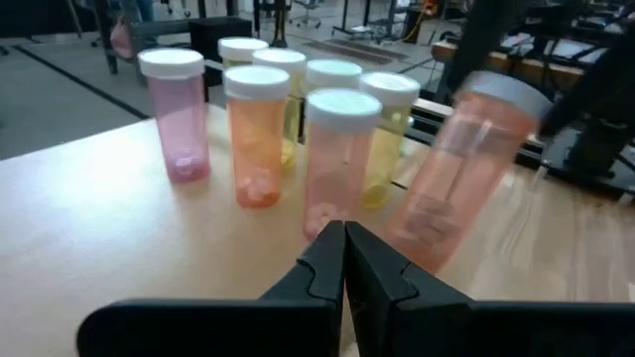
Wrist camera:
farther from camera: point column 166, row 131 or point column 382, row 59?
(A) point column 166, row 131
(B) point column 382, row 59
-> B
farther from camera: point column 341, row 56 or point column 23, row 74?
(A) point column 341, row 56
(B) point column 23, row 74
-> A
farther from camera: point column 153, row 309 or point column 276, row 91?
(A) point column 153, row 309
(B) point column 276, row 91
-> B
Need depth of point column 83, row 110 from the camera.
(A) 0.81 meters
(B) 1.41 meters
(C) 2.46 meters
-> C
